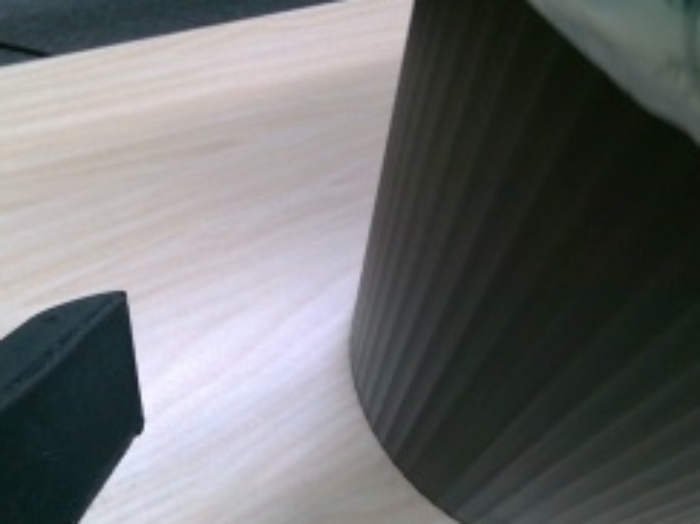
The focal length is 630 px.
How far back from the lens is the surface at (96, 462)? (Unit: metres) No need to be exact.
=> The surface at (96, 462) appears at a camera distance of 0.08 metres.
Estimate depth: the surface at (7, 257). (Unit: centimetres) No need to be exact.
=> Relative to the camera, the surface at (7, 257) sits at a depth of 32 centimetres.
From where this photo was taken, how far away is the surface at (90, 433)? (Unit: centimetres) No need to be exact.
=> The distance from the camera to the surface at (90, 433) is 8 centimetres.
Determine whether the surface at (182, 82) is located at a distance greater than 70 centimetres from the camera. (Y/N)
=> N
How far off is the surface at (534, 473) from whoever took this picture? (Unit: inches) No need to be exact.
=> The distance from the camera to the surface at (534, 473) is 8 inches.
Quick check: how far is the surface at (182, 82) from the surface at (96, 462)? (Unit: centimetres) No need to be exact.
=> Between the surface at (182, 82) and the surface at (96, 462), the distance is 38 centimetres.
